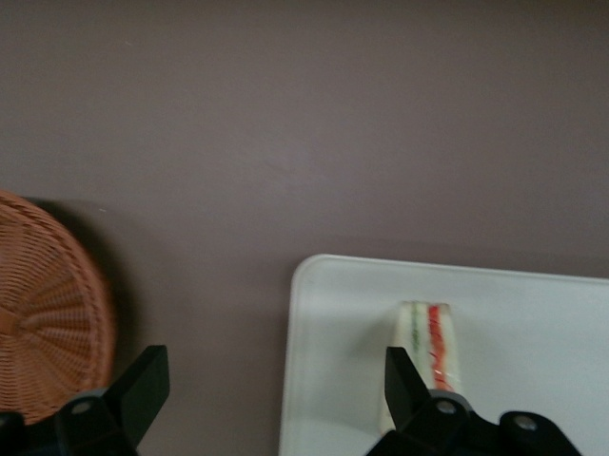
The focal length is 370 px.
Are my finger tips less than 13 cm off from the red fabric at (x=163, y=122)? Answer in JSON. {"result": null}
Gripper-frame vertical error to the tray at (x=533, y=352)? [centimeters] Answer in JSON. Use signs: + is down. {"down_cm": 10.1}
